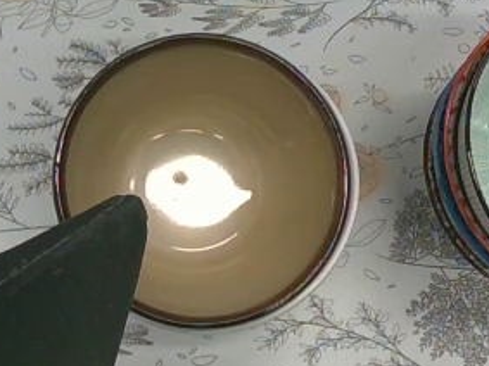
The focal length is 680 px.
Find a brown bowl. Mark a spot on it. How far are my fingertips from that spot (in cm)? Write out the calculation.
Where the fingertips would meet: at (341, 216), depth ≈ 14.9 cm
Brown bowl: at (203, 176), depth ≈ 30.3 cm
Forward = object depth - fingertip depth = 30.3 - 14.9 = 15.4 cm
Right of the fingertips ≈ -6.3 cm
Down from the fingertips ≈ 0.1 cm
Distance = sqrt(forward^2 + right^2 + down^2) = sqrt(15.4^2 + (-6.3)^2 + 0.1^2) = 16.6 cm
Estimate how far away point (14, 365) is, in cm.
9.3
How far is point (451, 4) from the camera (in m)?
0.373
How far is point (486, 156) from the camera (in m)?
0.240
